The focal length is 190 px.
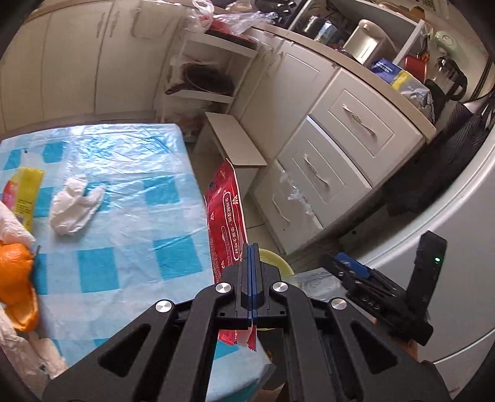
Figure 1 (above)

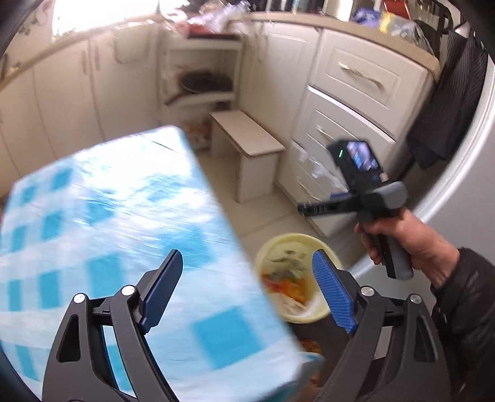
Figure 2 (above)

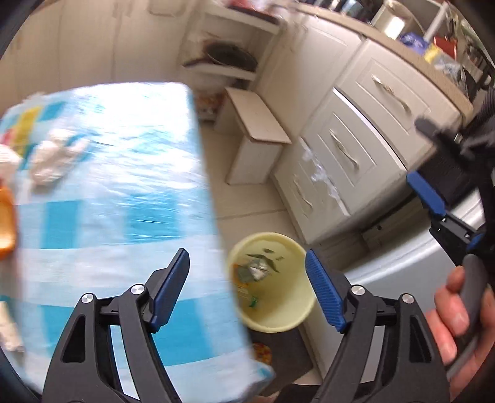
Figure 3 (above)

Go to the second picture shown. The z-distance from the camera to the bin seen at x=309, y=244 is 45.8 cm.
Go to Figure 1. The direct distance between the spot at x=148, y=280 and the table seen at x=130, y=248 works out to 4.9 cm.
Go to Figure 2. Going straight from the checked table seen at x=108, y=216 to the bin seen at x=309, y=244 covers 43.8 cm.
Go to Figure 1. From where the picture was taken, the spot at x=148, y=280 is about 19.3 cm away.
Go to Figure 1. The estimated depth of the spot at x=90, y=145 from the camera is 25.6 cm.
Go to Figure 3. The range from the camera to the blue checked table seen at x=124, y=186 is 17.7 cm.
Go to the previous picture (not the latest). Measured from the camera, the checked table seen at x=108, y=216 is 21.6 cm away.
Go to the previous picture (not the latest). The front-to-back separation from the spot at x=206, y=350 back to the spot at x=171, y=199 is 11.8 cm.
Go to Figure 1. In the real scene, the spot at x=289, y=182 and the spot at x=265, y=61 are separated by 56.7 cm, point to point.
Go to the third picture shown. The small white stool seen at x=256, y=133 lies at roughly 61.9 cm from the camera.
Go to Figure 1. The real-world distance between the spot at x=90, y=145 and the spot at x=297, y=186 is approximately 63.4 cm.
